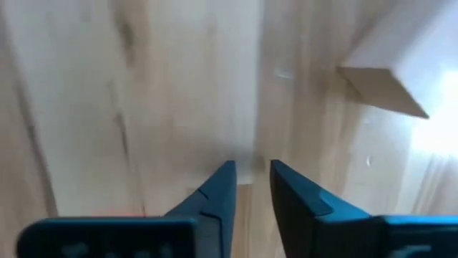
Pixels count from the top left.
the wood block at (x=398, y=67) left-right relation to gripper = right
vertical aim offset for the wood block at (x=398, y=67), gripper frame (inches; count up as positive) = 1.9
